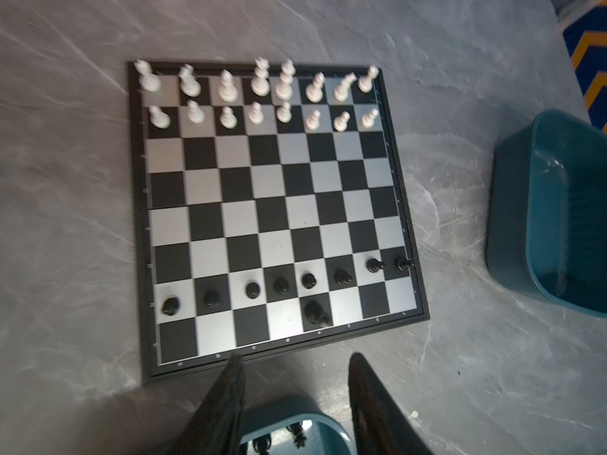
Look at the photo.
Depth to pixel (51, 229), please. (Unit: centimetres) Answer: 25.5
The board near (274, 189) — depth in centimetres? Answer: 29.3
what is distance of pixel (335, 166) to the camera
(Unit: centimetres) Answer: 31.6
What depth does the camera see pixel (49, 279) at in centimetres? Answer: 24.9
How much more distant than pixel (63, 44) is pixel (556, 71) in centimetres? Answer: 18.8
